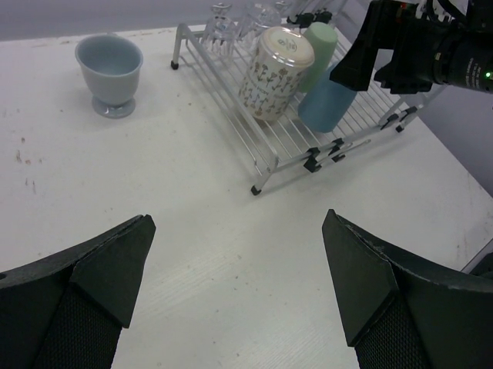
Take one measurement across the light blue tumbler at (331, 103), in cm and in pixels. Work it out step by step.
True size ≈ 6.9 cm
Opposite edges: (312, 88), (344, 114)
Size in pixels = √((344 − 312)² + (114 − 88)²) = 41 px
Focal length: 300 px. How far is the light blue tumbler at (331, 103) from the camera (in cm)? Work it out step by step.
Depth = focal length × true size / size in pixels = 300 × 6.9 / 41 = 50.5 cm
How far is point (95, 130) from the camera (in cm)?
45.4
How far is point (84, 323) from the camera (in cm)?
9.1
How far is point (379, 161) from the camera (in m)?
0.618
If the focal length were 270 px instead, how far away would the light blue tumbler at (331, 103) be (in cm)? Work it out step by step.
Depth = focal length × true size / size in pixels = 270 × 6.9 / 41 = 45.4 cm
